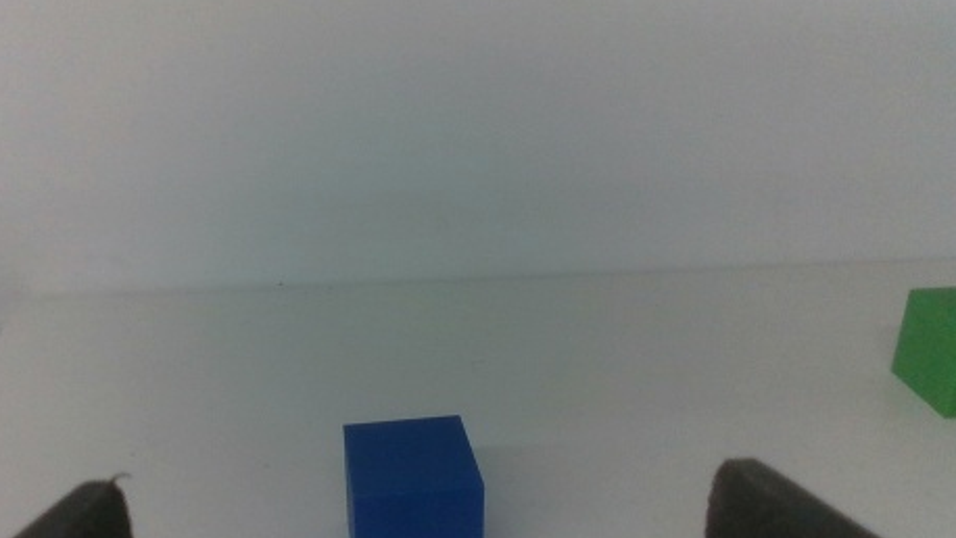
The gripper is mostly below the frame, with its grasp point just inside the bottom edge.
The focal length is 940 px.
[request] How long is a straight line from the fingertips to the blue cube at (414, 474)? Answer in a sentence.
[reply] The blue cube at (414, 474) is located 0.244 m from the end effector's fingertips.
